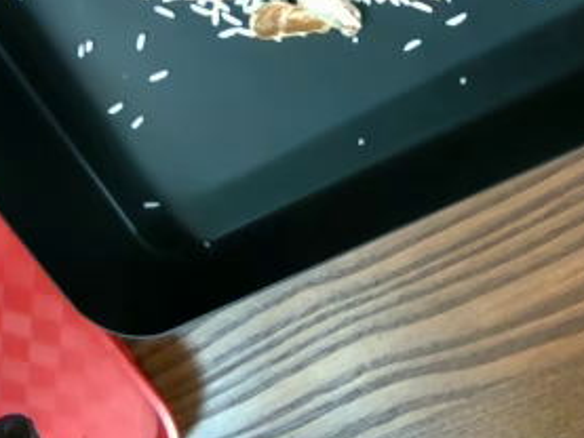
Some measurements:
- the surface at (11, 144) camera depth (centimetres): 24
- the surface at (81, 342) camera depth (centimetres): 30
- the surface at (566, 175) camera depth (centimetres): 23
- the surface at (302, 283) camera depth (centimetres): 27
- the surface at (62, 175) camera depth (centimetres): 25
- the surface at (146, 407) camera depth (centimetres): 31
